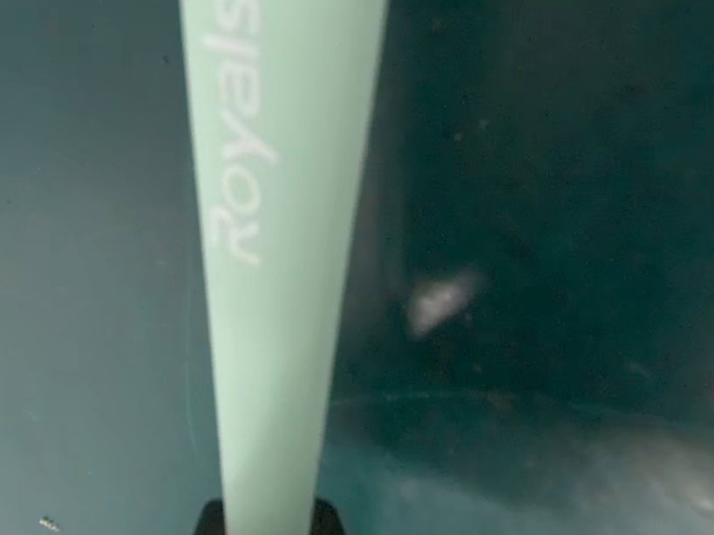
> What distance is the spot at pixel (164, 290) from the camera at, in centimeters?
Approximately 10.7 centimeters
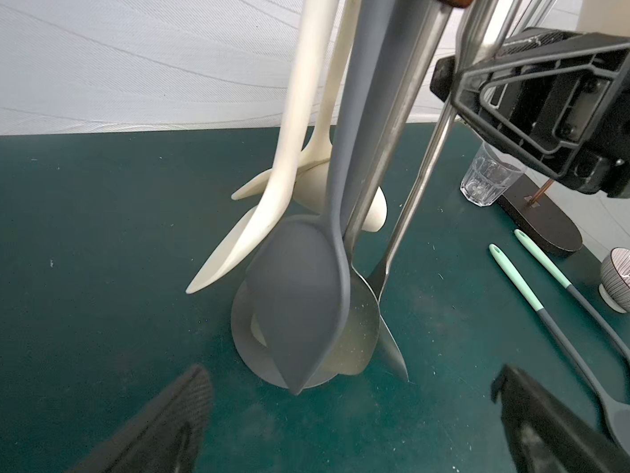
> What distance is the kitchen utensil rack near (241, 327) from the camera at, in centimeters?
Approximately 31.2 centimeters
